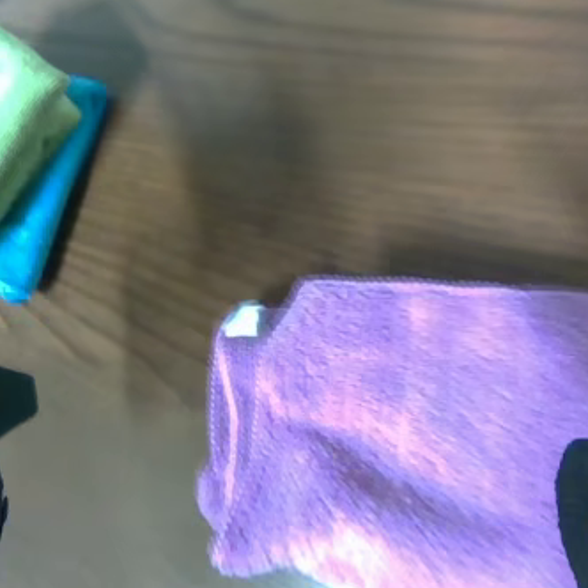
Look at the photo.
Q1. Suppose you drive the end effector forward by 40 mm. Would you still come up short of the purple cloth seen at (x=404, y=401)? (yes/no)
A1. yes

Q2. How much left-right adjustment before the fingers are lined up with the purple cloth seen at (x=404, y=401)? Use millimeters. Tell me briefly.
A2. Maybe 46 mm to the right.

